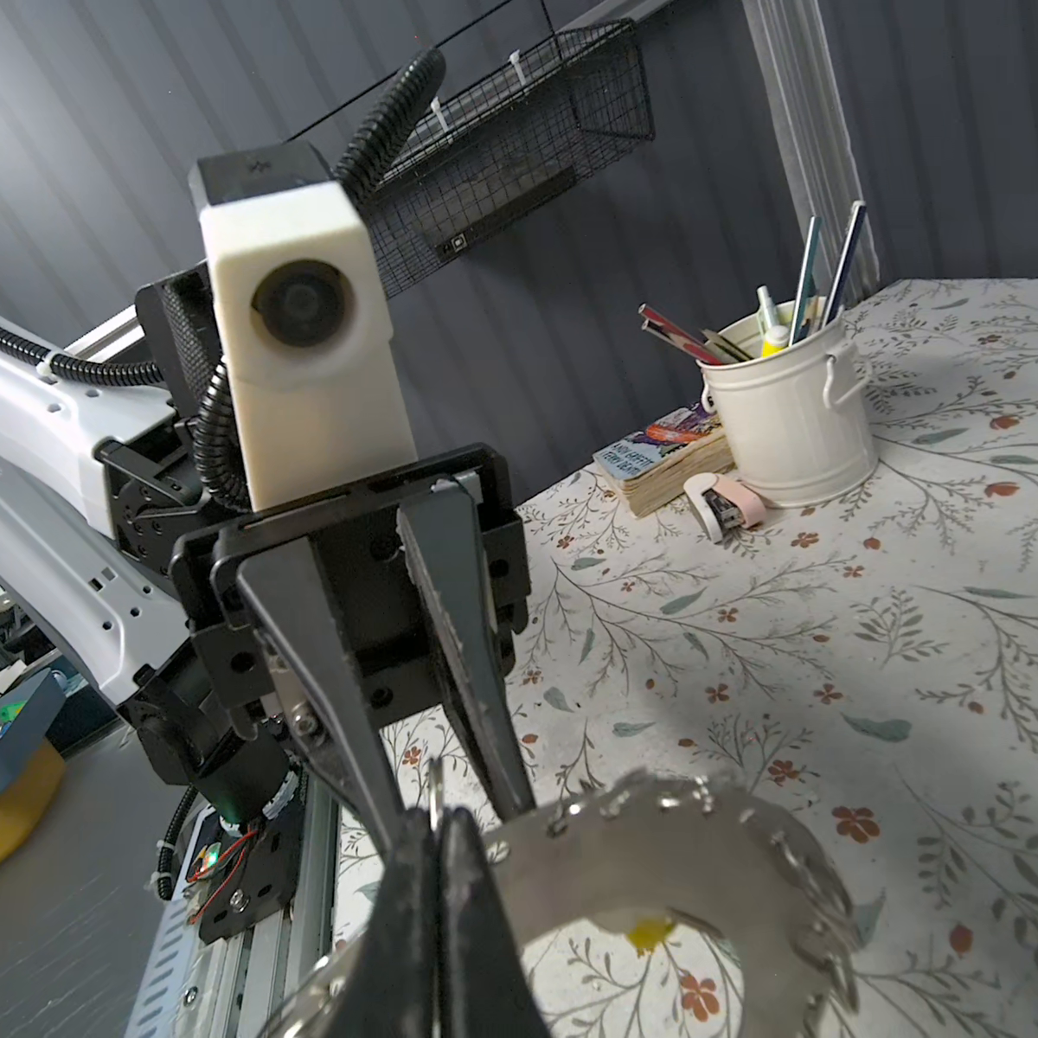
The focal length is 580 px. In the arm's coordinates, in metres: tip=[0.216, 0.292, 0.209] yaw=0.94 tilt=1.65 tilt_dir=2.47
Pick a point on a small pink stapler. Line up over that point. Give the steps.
Small pink stapler: at (727, 506)
Going straight down, the gripper lands: below the image
Offset right in the image: about 0.164 m
Offset up in the image: about 0.339 m
Image right, in the arm's axes = (cos(yaw), sin(yaw)) = (cos(0.94), sin(0.94)) = (0.590, 0.808)
Image up, in the arm's axes = (-sin(yaw), cos(yaw)) = (-0.808, 0.590)
Move = offset right * image right + offset up * image up = 0.164 * (0.590, 0.808) + 0.339 * (-0.808, 0.590) = (-0.177, 0.333) m
New position = tip + move = (0.216, 0.292) + (-0.177, 0.333) = (0.039, 0.625) m
Distance to move = sqrt((-0.177)^2 + 0.333^2) = 0.377 m
Lined up before moving (within 0.02 m)? 0.377 >= 0.02, so no
